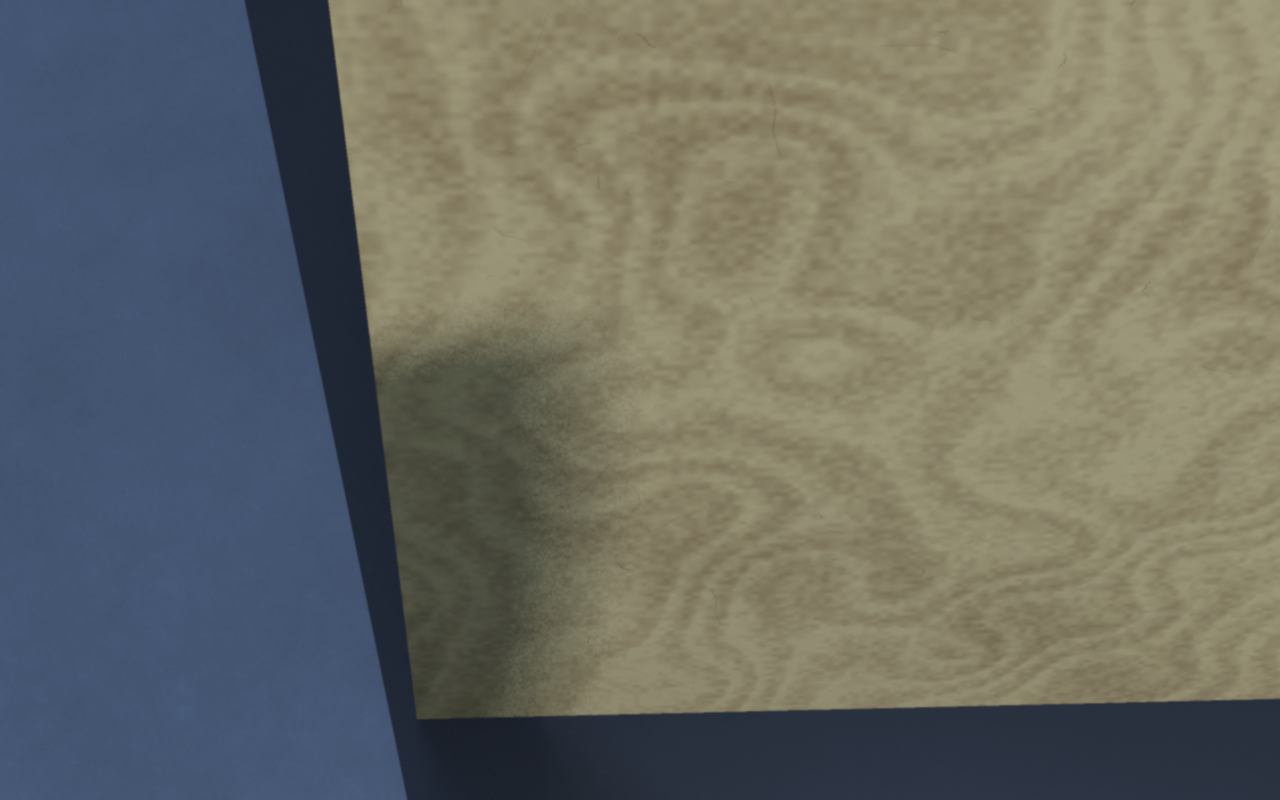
Give me the range from the camera to point [540, 578]. No need to be exact.
about 14 inches
Estimate depth: point [1017, 186]. No need to be exact.
about 11 inches
Is point [148, 279] or is point [532, 265] the farther one from the camera?
point [148, 279]
Is the distance from the camera to point [1120, 561] greater than the distance to point [883, 237]? Reply YES or NO.
YES
Tell me the distance between point [1120, 561] and point [148, 279]. No need to be exact.
about 8 inches
what depth is point [581, 354] at
No need to be exact.
about 12 inches
Could you tell me how far apart point [883, 237] and point [540, 578] really are? No need to be exact.
about 4 inches
